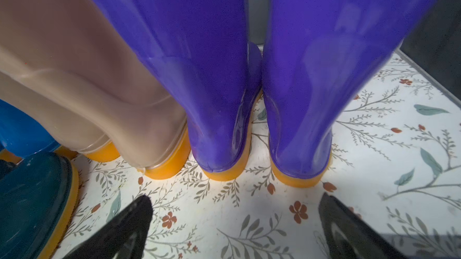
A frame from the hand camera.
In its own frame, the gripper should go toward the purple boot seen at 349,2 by four centimetres to the right and nine centimetres up.
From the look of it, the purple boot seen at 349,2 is six centimetres from the camera.
